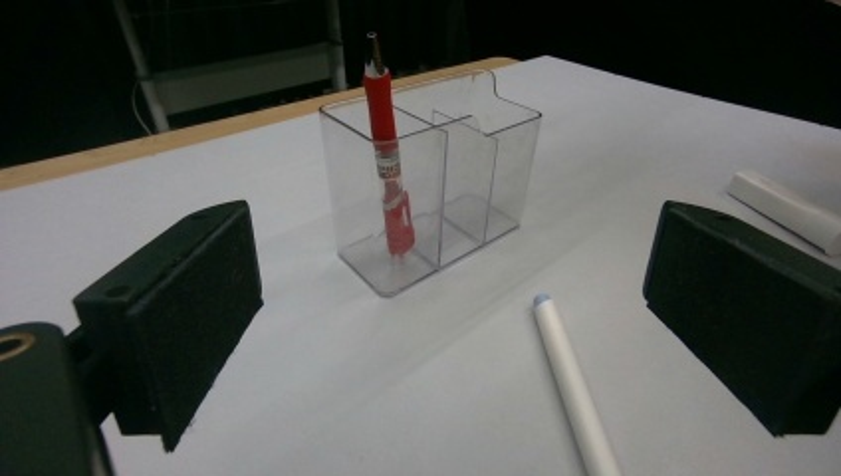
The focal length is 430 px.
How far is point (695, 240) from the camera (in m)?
0.080
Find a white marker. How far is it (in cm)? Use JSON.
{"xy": [570, 387], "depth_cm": 20.4}
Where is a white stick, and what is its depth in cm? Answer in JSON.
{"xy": [784, 203], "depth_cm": 31.8}
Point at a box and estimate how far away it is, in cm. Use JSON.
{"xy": [496, 149], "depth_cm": 25.8}
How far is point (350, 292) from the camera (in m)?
0.271
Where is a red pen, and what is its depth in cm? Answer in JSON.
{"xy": [387, 169], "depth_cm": 21.4}
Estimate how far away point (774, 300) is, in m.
0.066
